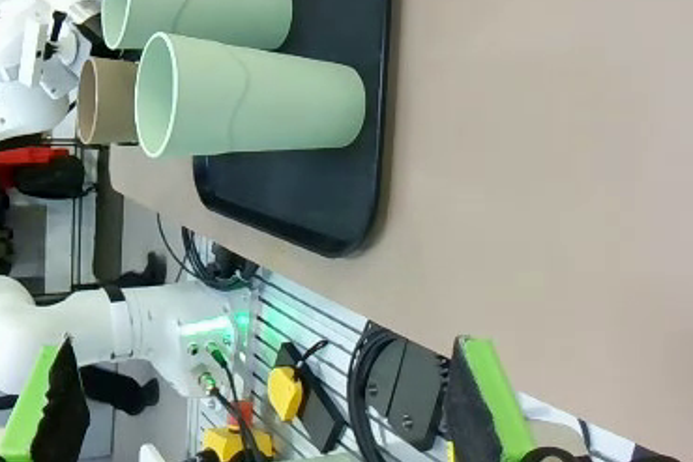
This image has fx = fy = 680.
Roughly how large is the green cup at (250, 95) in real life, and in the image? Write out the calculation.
True size: about 17.3 cm
Edges: (135, 95), (364, 95)
Size in pixels = 364 - 135 = 229 px
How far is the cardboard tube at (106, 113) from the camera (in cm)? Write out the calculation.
True size: about 8.1 cm
Edges: (106, 60), (106, 143)
Size in pixels = 143 - 60 = 83 px
Depth = focal length * true size / size in pixels = 680 * 8.1 / 83 = 66.4 cm
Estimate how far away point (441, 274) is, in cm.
43.7
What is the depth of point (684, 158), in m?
0.280
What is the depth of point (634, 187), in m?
0.307
